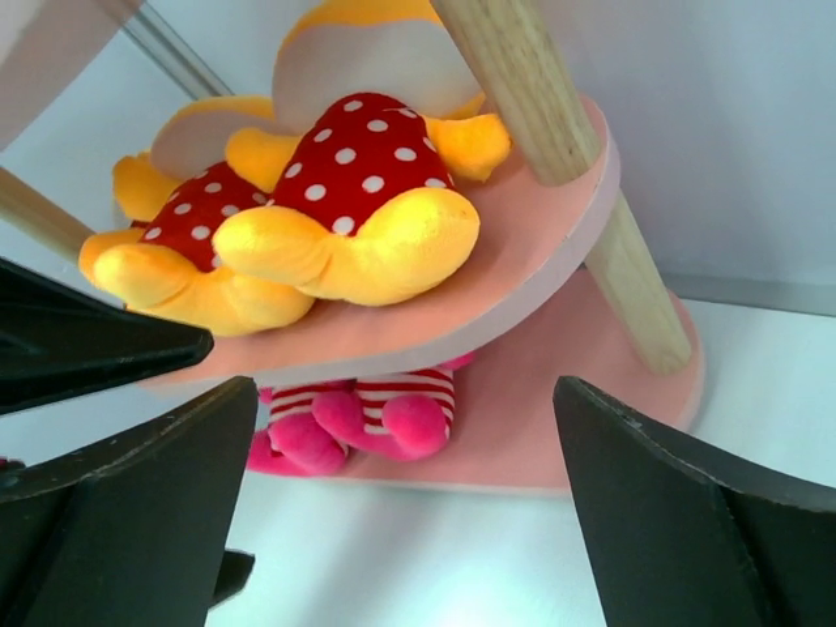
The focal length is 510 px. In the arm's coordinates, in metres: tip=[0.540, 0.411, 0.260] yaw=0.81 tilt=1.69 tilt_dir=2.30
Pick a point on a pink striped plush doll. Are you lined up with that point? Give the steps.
Pink striped plush doll: at (396, 417)
Spot straight below the gripper: (634, 611)
Error right in the picture ≈ -0.095 m
Error up in the picture ≈ 0.110 m
Picture right, in the arm's axes = (cos(yaw), sin(yaw)) = (cos(0.81), sin(0.81)) = (0.689, 0.724)
Picture up, in the arm's axes = (-sin(yaw), cos(yaw)) = (-0.724, 0.689)
Move = error right × picture right + error up × picture up = -0.095 × (0.689, 0.724) + 0.110 × (-0.724, 0.689) = (-0.145, 0.007) m
New position = tip + move = (0.540, 0.411) + (-0.145, 0.007) = (0.395, 0.418) m
Distance to move = √((-0.145)² + 0.007²) = 0.145 m
Lined up (within 0.02 m)? 0.145 ≥ 0.02, so no
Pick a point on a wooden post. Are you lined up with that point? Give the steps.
Wooden post: at (24, 208)
Spot straight below the gripper: (634, 611)
Error right in the picture ≈ -0.265 m
Error up in the picture ≈ 0.220 m
Picture right, in the arm's axes = (cos(yaw), sin(yaw)) = (cos(0.81), sin(0.81)) = (0.689, 0.724)
Picture up, in the arm's axes = (-sin(yaw), cos(yaw)) = (-0.724, 0.689)
Move = error right × picture right + error up × picture up = -0.265 × (0.689, 0.724) + 0.220 × (-0.724, 0.689) = (-0.342, -0.040) m
New position = tip + move = (0.540, 0.411) + (-0.342, -0.040) = (0.198, 0.371) m
Distance to move = √((-0.342)² + (-0.040)²) = 0.344 m
Lined up (within 0.02 m)? 0.344 ≥ 0.02, so no
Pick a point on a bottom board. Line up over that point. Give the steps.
Bottom board: at (503, 450)
Spot straight below the gripper: (634, 611)
Error right in the picture ≈ -0.048 m
Error up in the picture ≈ 0.103 m
Picture right, in the arm's axes = (cos(yaw), sin(yaw)) = (cos(0.81), sin(0.81)) = (0.689, 0.724)
Picture up, in the arm's axes = (-sin(yaw), cos(yaw)) = (-0.724, 0.689)
Move = error right × picture right + error up × picture up = -0.048 × (0.689, 0.724) + 0.103 × (-0.724, 0.689) = (-0.108, 0.036) m
New position = tip + move = (0.540, 0.411) + (-0.108, 0.036) = (0.432, 0.447) m
Distance to move = √((-0.108)² + 0.036²) = 0.114 m
Lined up before the move (within 0.02 m)? 0.114 ≥ 0.02, so no
